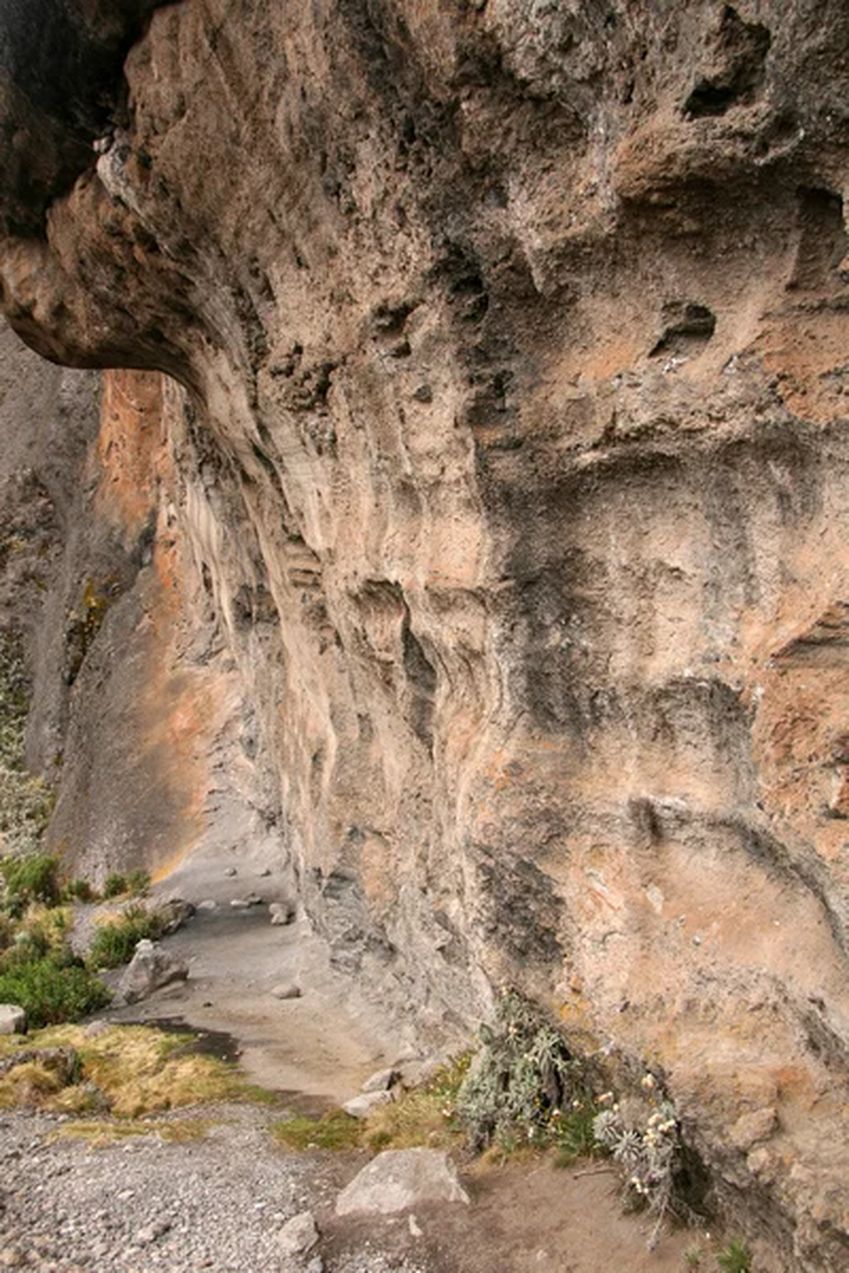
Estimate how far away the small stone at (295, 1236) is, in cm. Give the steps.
Edges: (303, 1212), (303, 1255)
Real size ≈ 19.2 cm
Size in pixels = 1255 - 1212 = 43 px
Focal length ≈ 1090 px
Distance = focal length × real size / size in pixels = 1090 × 19.2 / 43 = 486.7 cm
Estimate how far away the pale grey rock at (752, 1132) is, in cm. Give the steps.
Edges: (731, 1140), (778, 1114)
Real size ≈ 19.8 cm
Size in pixels = √((778 - 731)² + (1140 - 1114)²) = 54 px
Distance = focal length × real size / size in pixels = 1090 × 19.8 / 54 = 399.7 cm
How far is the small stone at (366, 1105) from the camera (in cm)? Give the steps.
Edges: (347, 1114), (390, 1092)
Real size ≈ 30.0 cm
Size in pixels = √((390 - 347)² + (1114 - 1092)²) = 48 px
Distance = focal length × real size / size in pixels = 1090 × 30.0 / 48 = 681.2 cm
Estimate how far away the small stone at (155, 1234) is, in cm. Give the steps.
Edges: (134, 1242), (171, 1223)
Real size ≈ 19.4 cm
Size in pixels = √((171 - 134)² + (1242 - 1223)²) = 42 px
Distance = focal length × real size / size in pixels = 1090 × 19.4 / 42 = 503.5 cm
